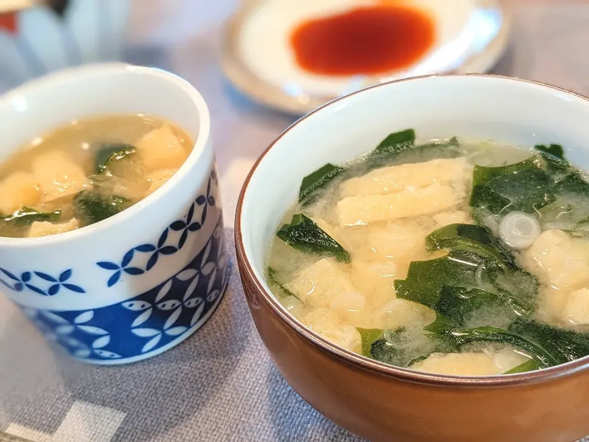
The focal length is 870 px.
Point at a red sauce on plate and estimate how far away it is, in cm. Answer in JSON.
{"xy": [363, 40], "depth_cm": 37.7}
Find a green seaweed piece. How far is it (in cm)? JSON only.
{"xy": [505, 339], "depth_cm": 21.1}
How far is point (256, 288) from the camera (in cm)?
20.5
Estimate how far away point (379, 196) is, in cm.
25.2
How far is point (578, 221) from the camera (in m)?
0.243
